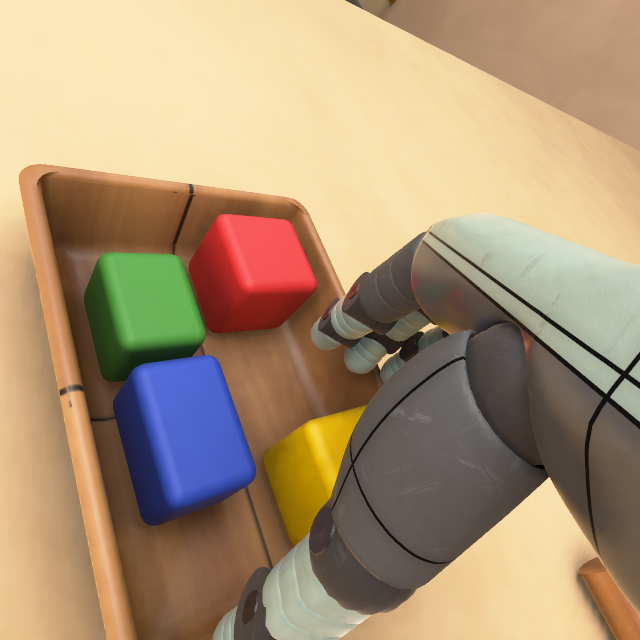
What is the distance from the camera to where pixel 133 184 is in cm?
23.5

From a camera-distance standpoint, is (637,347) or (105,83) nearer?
(637,347)

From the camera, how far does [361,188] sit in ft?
1.504

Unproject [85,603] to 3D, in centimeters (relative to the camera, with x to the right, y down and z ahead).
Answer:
(-8.9, 10.8, 18.0)

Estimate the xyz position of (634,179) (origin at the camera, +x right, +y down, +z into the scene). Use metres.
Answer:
(0.890, -0.398, 1.344)

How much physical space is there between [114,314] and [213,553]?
11.2 cm

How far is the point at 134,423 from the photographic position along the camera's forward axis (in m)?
0.191

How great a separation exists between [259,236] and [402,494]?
0.603 feet

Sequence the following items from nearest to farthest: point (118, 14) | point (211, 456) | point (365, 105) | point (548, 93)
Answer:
point (211, 456)
point (118, 14)
point (365, 105)
point (548, 93)

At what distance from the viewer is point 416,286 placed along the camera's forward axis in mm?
136

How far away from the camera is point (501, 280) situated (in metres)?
0.100

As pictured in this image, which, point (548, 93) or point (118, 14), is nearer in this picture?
point (118, 14)

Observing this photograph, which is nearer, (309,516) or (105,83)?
(309,516)

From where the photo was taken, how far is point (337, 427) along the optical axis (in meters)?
0.216

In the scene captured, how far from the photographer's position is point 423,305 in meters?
0.135

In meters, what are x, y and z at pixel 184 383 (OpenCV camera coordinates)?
(-0.056, 0.026, 0.196)

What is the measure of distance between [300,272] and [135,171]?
139mm

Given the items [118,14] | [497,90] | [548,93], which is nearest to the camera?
[118,14]

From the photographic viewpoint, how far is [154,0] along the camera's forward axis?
42.4cm

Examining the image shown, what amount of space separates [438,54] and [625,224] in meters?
0.529

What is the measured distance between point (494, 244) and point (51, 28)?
14.49 inches

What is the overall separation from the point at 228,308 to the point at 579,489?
0.197m

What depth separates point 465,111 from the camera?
776mm
